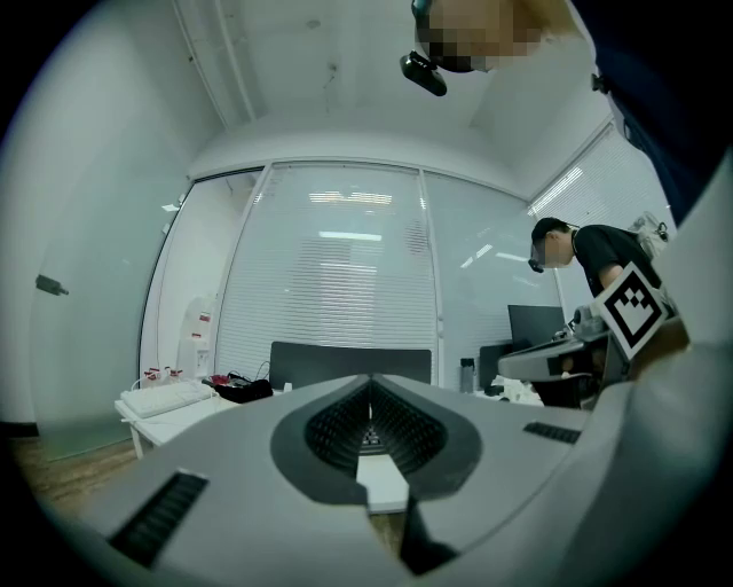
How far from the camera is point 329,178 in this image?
116.9cm

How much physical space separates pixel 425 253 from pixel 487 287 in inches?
18.74

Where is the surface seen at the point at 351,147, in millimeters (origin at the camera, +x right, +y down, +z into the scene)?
(-138, -1299, 1260)

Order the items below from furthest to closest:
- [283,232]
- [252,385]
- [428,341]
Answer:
[283,232] > [428,341] > [252,385]

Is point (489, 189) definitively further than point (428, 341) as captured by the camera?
Yes

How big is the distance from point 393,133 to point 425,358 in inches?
80.11

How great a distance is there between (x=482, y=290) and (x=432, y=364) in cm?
58.3

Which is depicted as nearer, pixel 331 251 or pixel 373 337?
pixel 373 337

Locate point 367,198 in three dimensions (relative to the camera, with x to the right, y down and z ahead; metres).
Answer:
(0.003, -0.670, 1.130)

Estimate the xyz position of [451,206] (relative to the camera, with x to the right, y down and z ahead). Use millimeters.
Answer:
(656, -669, 1172)

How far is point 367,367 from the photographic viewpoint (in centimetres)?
79.6

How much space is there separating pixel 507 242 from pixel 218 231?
7.460 feet

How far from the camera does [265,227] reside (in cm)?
101.1

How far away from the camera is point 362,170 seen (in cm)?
121.9

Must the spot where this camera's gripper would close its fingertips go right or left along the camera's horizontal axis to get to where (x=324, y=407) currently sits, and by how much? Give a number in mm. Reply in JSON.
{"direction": "left", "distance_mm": 27}

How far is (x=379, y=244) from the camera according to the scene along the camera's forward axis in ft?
3.373

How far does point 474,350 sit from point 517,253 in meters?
0.899

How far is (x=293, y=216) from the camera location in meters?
1.049

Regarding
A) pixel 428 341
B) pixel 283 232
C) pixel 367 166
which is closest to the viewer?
pixel 428 341

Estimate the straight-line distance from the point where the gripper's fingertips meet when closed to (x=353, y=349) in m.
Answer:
0.744

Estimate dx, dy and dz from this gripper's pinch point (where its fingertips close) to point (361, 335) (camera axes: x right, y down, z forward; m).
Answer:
(-0.035, 0.162, 0.763)

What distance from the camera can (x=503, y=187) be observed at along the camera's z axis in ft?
4.286

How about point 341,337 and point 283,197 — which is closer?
point 341,337

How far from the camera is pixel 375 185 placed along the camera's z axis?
46.33 inches

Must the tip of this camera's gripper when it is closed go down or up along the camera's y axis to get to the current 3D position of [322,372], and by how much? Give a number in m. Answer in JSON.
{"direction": "down", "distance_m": 0.325}

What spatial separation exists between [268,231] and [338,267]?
1.797 ft

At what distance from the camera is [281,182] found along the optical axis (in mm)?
1133
